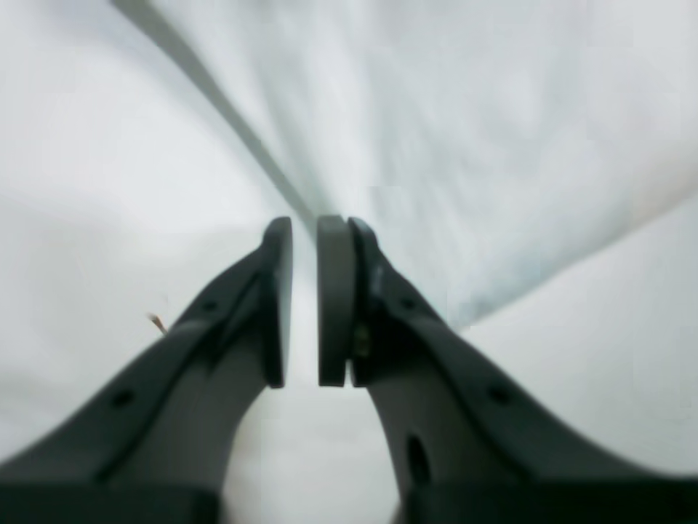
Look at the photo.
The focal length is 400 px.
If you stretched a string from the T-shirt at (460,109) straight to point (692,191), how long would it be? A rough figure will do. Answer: about 82 millimetres
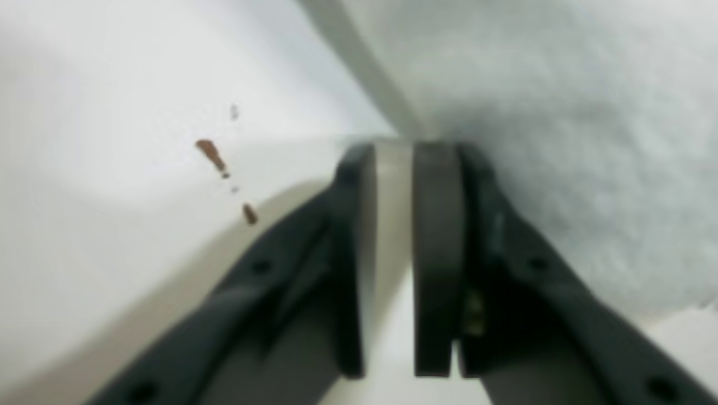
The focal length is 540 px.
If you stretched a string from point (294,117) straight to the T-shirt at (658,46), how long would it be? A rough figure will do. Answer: about 79 millimetres
